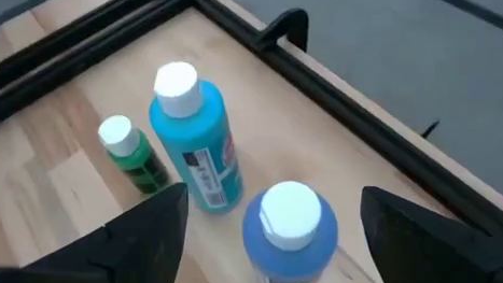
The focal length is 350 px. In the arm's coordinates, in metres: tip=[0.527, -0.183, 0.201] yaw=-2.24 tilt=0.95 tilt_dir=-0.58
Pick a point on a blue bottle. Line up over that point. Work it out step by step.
Blue bottle: at (289, 243)
Going straight down, the gripper lands at: (284, 260)
Gap right in the image ~ 0.003 m
Gap up in the image ~ 0.003 m
Image right, in the arm's axes = (cos(yaw), sin(yaw)) = (cos(-2.24), sin(-2.24)) = (-0.620, -0.784)
Image up, in the arm's axes = (-sin(yaw), cos(yaw)) = (0.784, -0.620)
Move = gap right * image right + gap up * image up = 0.003 * (-0.620, -0.784) + 0.003 * (0.784, -0.620) = (0.000, -0.004) m
Target = tip + move = (0.527, -0.183) + (0.000, -0.004) = (0.527, -0.187) m
Length of the move = sqrt(0.000**2 + (-0.004)**2) = 0.004 m
Lined up to begin with (within 0.02 m)? 0.004 < 0.02, so yes
